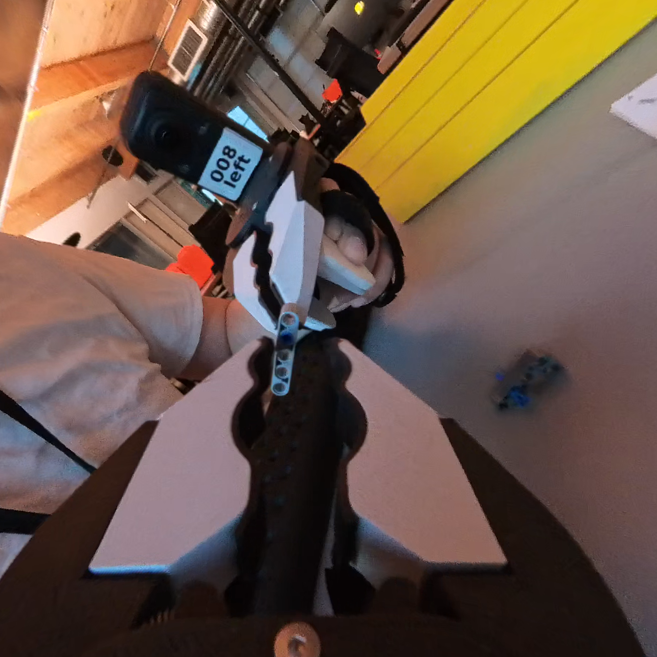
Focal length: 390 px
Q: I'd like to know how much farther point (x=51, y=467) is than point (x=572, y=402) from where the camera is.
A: Around 9.3 cm
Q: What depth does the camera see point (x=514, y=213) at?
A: Around 29.8 cm
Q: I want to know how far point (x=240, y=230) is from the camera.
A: Around 24.9 cm
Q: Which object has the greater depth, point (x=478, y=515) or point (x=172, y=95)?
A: Point (x=172, y=95)
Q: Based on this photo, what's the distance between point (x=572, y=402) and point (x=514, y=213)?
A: Around 17.6 cm
